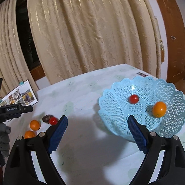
What is the depth value of the small orange kumquat-like fruit @ (159, 109)? -> The depth is 15.0 cm.
Length of the straight line joining the surface at (139, 108) and the light blue lattice plastic basket @ (116, 102)? -> They're about 6.5 cm apart.
How far into the scene is the red cherry tomato @ (133, 98), counting from the camera? -> Roughly 22.3 cm from the viewpoint.
Which is the far one, the surface at (117, 160) or the light blue lattice plastic basket @ (116, 102)? -> The light blue lattice plastic basket @ (116, 102) is deeper.
Compute the norm of the vector from the red cherry tomato @ (133, 98) to the small orange kumquat-like fruit @ (159, 109). -> approx 8.4 cm
Given the surface at (128, 90) and the surface at (139, 108), return the one farther from the camera. -> The surface at (128, 90) lies farther out.
What's the depth to the surface at (166, 72)? -> 102.8 cm.
Is the surface at (142, 106) more distant from the camera than 50 cm? -> no
